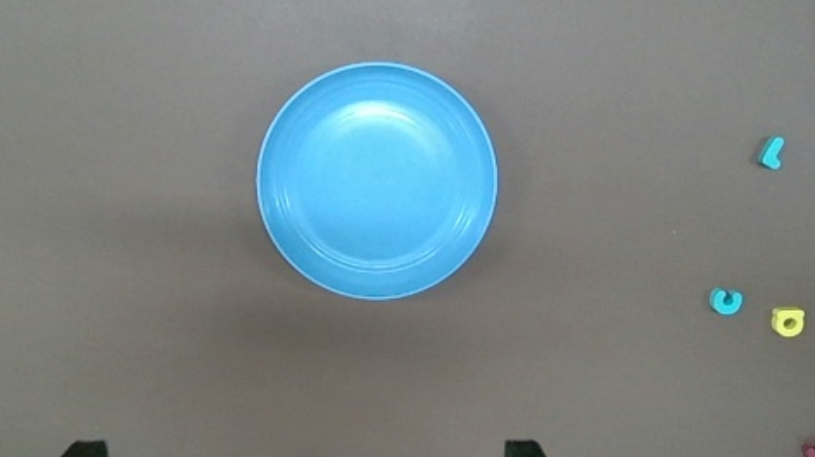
Q1. What's the minimum gripper opening that fits around the blue plate? Write numbers in words.
A1. twenty centimetres

